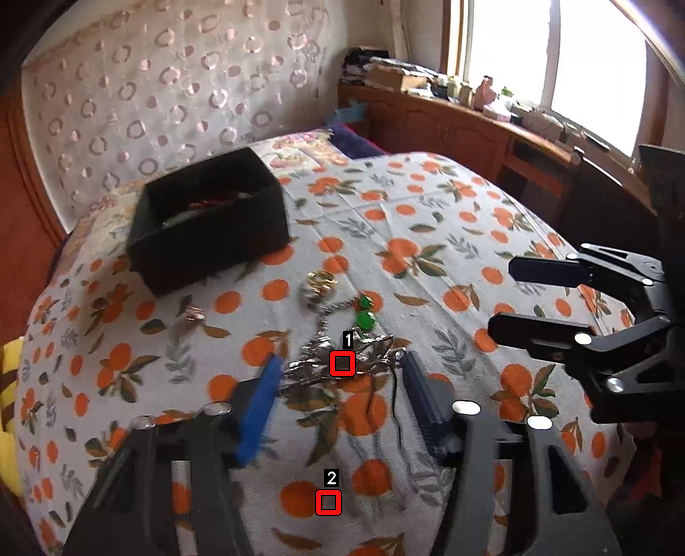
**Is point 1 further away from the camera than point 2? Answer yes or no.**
Yes.

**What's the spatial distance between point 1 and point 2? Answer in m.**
About 0.081 m.

